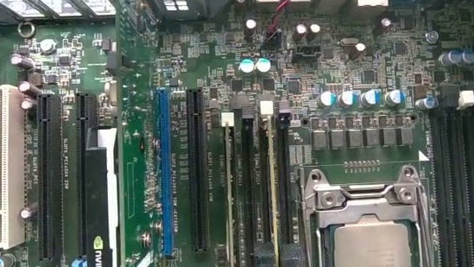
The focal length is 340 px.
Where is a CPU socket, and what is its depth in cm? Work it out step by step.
Location: (368, 249)
Edges: (306, 238), (432, 233)
Span in pixels = sqrt((432 - 306)^2 + (238 - 233)^2) = 126 px
Real span: about 7.6 cm
Depth = focal length * real span / span in pixels = 340 * 7.6 / 126 = 20.5 cm
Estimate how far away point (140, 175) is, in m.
0.14
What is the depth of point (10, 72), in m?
0.19
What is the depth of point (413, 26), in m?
0.21
